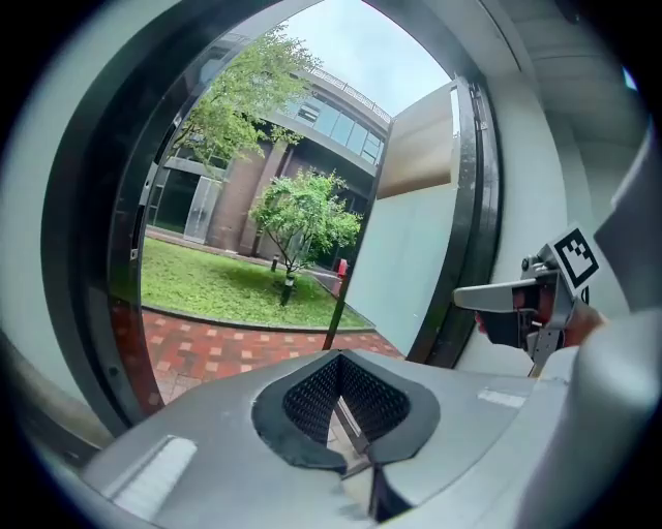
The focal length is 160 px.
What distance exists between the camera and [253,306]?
84.78 inches

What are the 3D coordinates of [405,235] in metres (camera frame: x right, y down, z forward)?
(0.370, -0.159, 0.751)

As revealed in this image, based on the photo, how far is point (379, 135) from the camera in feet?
22.02

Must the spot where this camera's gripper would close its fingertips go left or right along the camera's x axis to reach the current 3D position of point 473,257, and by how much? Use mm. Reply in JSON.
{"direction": "right", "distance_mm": 483}

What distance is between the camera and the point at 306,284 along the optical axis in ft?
14.48

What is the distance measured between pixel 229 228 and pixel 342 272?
210.88 inches

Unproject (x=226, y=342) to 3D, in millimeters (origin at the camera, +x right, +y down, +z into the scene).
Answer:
(-1061, 757, 1265)

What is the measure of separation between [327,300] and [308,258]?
1.11 metres

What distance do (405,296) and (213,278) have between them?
3.21 metres

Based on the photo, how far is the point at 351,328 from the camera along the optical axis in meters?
2.38

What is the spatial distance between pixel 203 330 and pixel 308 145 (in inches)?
301.59

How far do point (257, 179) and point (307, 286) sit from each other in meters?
4.85

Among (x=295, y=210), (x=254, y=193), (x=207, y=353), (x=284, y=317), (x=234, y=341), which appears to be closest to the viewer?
(x=207, y=353)

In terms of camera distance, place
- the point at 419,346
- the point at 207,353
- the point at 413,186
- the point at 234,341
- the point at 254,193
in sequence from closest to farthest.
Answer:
the point at 419,346 < the point at 413,186 < the point at 207,353 < the point at 234,341 < the point at 254,193

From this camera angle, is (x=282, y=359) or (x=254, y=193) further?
(x=254, y=193)

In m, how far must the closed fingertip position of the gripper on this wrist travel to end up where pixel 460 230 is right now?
0.64

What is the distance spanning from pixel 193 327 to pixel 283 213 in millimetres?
2352

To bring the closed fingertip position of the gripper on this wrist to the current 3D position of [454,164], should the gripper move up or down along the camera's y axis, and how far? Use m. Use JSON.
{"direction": "up", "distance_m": 0.509}

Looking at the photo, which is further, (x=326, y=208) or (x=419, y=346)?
(x=326, y=208)

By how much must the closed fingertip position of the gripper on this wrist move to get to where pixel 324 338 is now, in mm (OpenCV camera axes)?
(-136, 918, 1858)

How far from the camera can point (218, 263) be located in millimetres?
3514

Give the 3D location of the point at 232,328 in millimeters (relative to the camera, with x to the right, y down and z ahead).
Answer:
(-1153, 707, 1518)

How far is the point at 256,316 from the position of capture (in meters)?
1.89

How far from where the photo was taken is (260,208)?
297.1 cm

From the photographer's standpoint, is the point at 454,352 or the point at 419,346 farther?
the point at 419,346

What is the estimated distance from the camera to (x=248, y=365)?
1117 millimetres

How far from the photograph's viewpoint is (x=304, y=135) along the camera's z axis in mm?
5439
